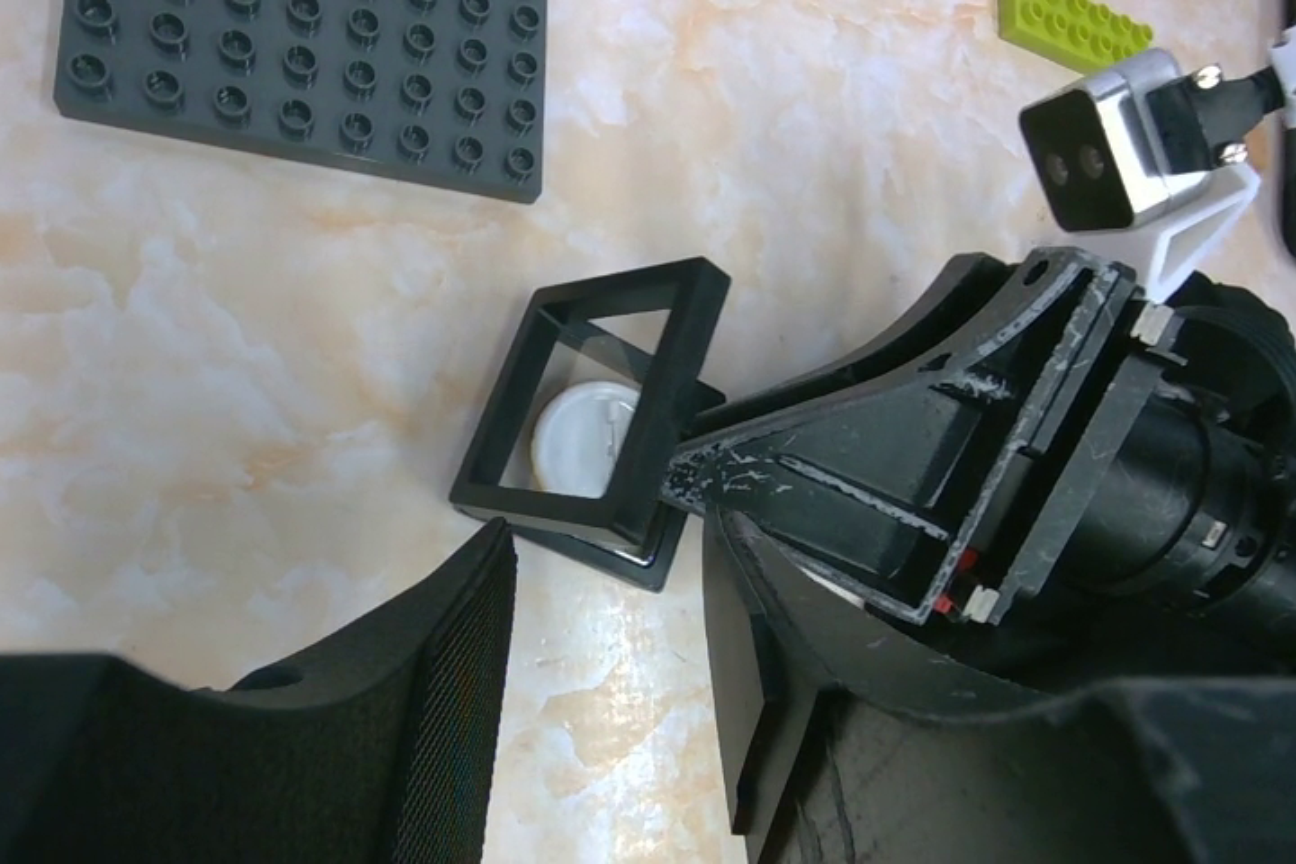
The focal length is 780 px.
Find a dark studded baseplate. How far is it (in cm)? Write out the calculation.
Position in the image: (384, 89)
Edges: (56, 101), (542, 101)
Span in the image = 542 − 56 = 486 px
Actual span ≈ 12.9 cm
Depth = focal length × actual span / span in the image = 780 × 12.9 / 486 = 20.7 cm
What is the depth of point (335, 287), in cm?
22.2
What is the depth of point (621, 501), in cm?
17.4
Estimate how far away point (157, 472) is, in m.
0.198
